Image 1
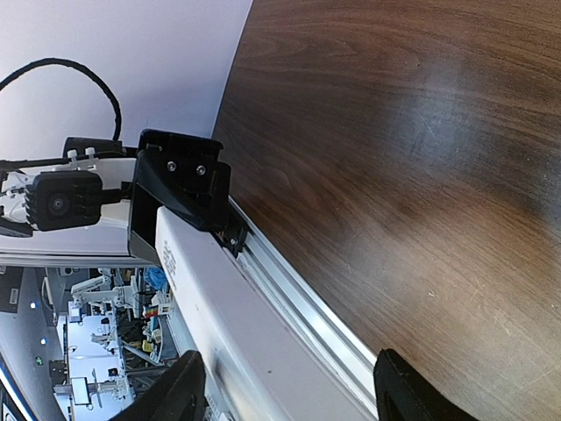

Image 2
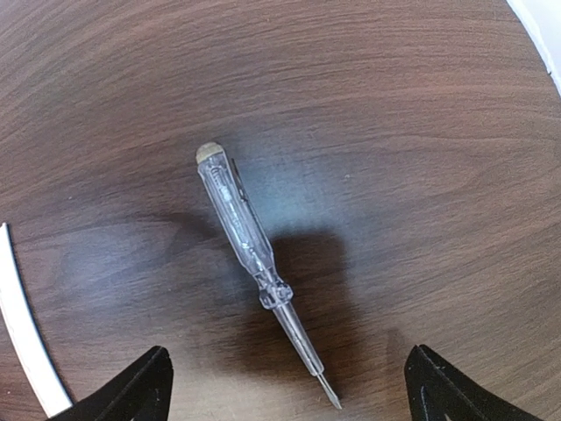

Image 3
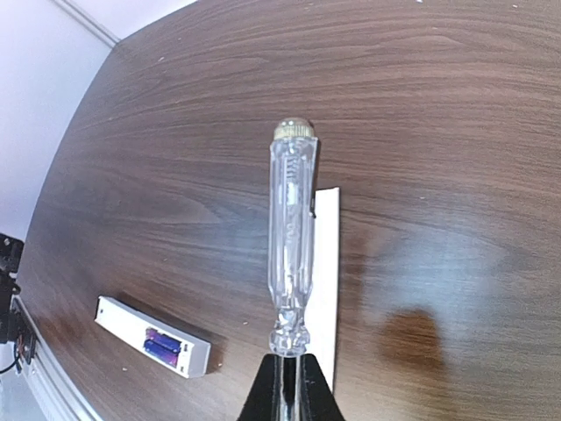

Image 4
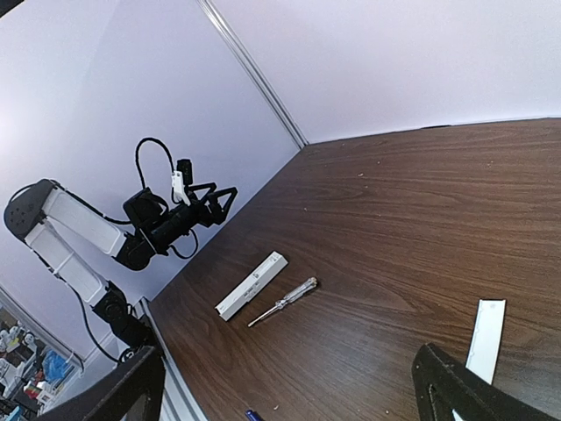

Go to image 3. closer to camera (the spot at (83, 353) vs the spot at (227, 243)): The spot at (227, 243).
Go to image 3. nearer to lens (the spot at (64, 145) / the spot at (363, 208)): The spot at (363, 208).
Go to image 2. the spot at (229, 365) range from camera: 0.121 metres.
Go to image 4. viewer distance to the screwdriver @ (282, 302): 0.440 metres.
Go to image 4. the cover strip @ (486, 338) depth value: 0.227 metres.
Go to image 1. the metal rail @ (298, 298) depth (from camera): 0.363 metres.
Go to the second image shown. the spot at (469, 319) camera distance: 0.121 metres.
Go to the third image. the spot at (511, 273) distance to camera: 0.144 metres.
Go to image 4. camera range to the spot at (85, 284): 0.476 metres.
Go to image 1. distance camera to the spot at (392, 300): 0.255 metres.
